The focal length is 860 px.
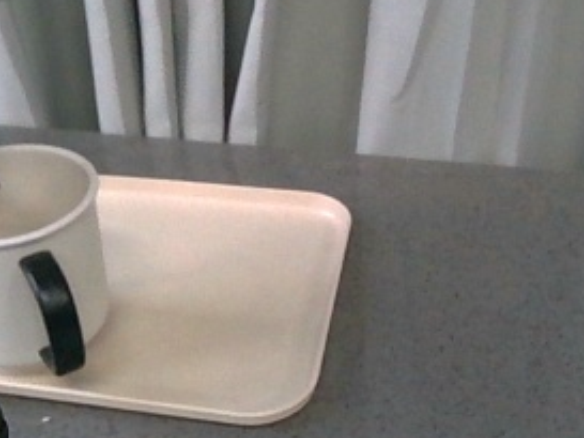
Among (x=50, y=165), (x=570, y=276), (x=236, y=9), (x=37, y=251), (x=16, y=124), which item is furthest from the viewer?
(x=16, y=124)

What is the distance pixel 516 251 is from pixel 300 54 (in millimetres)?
230

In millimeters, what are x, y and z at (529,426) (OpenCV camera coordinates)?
(120, 105, 429)

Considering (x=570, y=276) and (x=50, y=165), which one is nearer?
(x=50, y=165)

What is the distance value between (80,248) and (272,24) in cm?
28.1

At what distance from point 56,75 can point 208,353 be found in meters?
0.362

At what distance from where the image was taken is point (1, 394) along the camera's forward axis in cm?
45.1

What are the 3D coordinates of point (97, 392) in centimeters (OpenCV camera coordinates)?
(-10.3, 9.1, 44.7)

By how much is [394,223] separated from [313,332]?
0.458ft

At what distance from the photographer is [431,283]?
1.764 ft

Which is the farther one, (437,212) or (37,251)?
(437,212)

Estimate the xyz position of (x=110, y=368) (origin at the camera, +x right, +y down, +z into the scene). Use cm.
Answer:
(-10.0, 8.2, 46.7)

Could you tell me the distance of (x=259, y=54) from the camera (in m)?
0.655

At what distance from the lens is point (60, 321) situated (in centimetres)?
40.6

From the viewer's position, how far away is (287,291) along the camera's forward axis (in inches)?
20.83

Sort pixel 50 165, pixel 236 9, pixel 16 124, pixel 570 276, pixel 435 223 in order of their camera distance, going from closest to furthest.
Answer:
1. pixel 50 165
2. pixel 570 276
3. pixel 435 223
4. pixel 236 9
5. pixel 16 124

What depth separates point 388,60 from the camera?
632 mm

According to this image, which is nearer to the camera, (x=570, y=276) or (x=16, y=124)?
(x=570, y=276)

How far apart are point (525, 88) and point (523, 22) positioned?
5.0 cm

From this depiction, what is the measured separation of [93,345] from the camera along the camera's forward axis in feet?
1.585

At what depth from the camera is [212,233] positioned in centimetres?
58.6

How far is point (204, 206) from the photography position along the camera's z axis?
621 millimetres

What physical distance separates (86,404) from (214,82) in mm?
316
